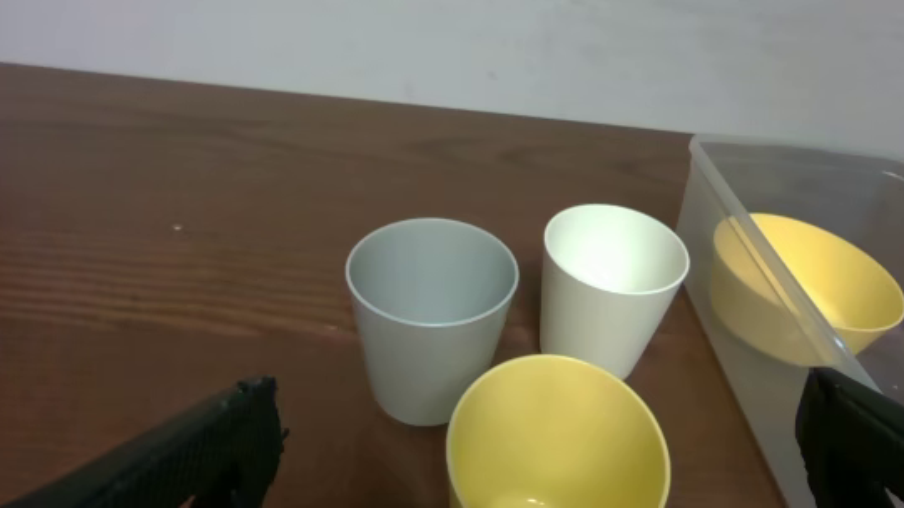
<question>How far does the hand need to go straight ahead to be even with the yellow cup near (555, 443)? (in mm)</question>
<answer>Approximately 89 millimeters.</answer>
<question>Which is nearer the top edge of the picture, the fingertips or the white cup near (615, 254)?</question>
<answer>The white cup near (615, 254).</answer>
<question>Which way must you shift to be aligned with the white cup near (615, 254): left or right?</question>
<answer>Right.</answer>
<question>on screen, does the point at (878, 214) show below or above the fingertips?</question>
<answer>Above.</answer>
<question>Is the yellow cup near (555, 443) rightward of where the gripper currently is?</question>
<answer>Yes.</answer>
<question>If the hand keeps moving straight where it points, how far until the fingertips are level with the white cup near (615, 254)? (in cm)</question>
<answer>Approximately 20.6 centimeters.</answer>
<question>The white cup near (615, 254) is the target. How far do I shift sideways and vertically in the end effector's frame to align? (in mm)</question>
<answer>Right: 51 millimeters; down: 94 millimeters.</answer>
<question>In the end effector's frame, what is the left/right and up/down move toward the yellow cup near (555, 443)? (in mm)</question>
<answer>Right: 12 millimeters; down: 116 millimeters.</answer>
